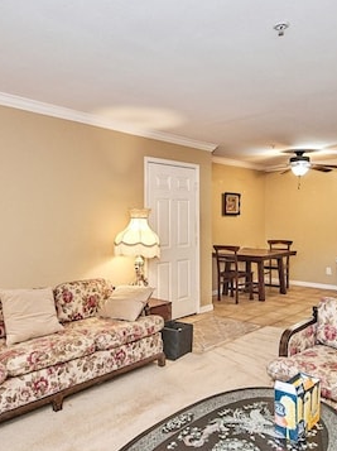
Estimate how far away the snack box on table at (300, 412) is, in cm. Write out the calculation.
Endpoints: (297, 373), (297, 442)
Actual size ≈ 29.3 cm
Size in pixels = 442 − 373 = 69 px
Focal length ≈ 390 px
Depth = focal length × actual size / size in pixels = 390 × 29.3 / 69 = 165.6 cm
